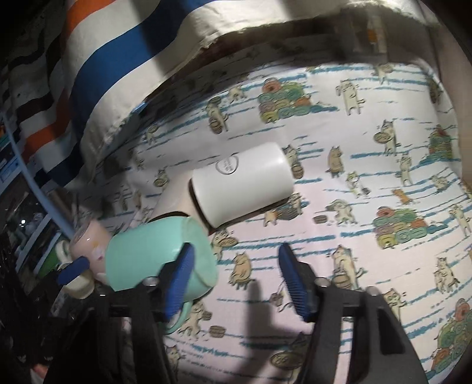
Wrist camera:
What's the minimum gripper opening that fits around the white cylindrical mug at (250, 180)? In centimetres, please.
About 7.1 centimetres
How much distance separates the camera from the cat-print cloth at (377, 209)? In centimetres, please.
About 16.8 centimetres
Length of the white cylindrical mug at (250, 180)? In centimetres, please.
About 10.9 centimetres
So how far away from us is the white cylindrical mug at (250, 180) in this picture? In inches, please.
About 7.7 inches
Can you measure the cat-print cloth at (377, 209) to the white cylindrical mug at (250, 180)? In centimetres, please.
About 16.0 centimetres
